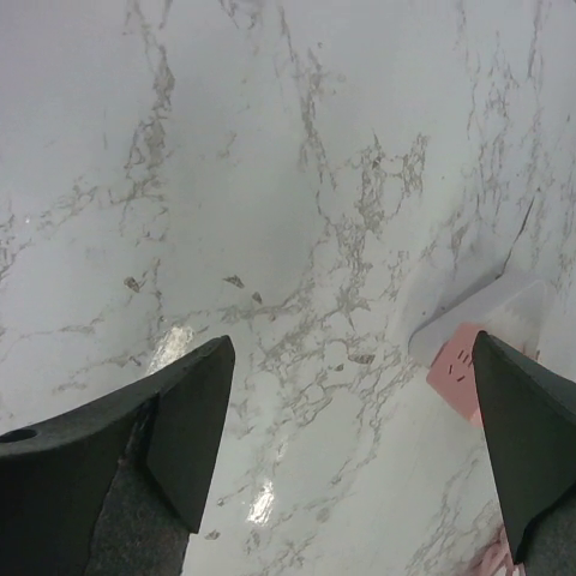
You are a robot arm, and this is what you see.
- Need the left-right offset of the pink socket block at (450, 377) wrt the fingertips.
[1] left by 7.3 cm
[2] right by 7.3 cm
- 2
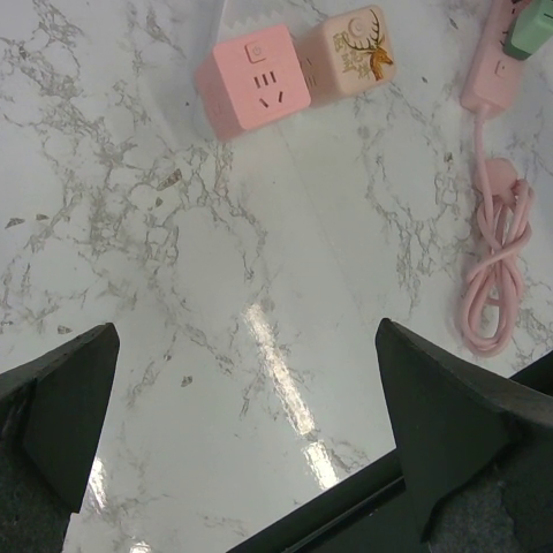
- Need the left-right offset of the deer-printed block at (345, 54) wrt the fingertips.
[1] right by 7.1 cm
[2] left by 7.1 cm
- 1
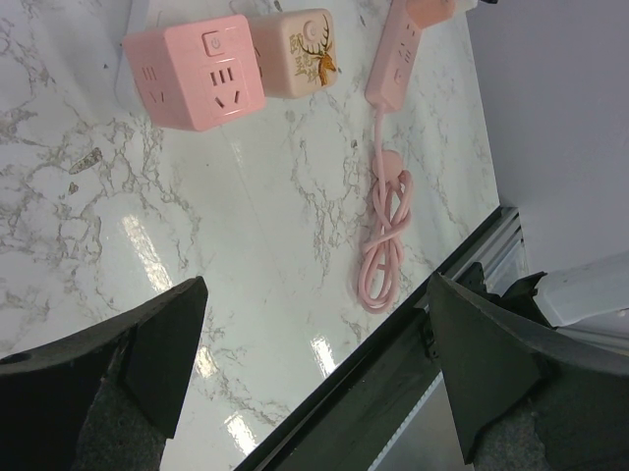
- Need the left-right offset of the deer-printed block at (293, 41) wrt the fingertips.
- left by 1.7 cm
